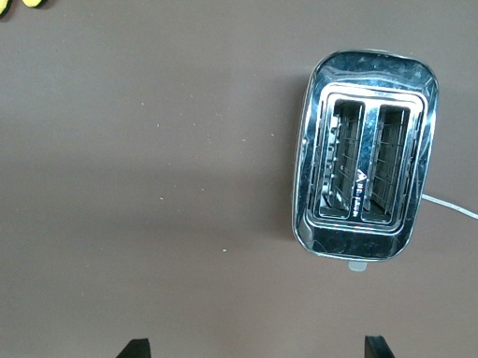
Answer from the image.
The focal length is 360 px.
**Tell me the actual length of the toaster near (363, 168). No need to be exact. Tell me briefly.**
Maybe 25 cm.

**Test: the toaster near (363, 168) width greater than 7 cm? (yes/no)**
yes

